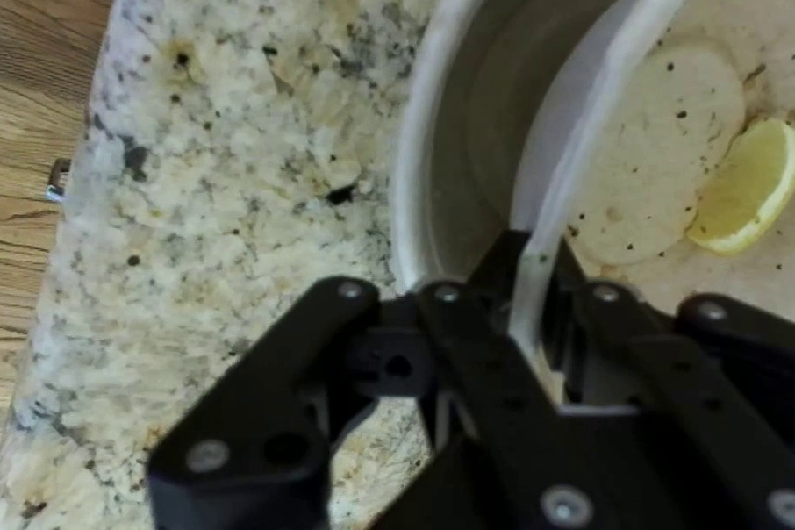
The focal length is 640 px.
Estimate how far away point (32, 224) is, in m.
1.085
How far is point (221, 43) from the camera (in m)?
0.195
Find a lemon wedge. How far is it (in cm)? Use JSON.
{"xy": [750, 188], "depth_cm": 24.1}
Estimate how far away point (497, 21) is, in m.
0.202
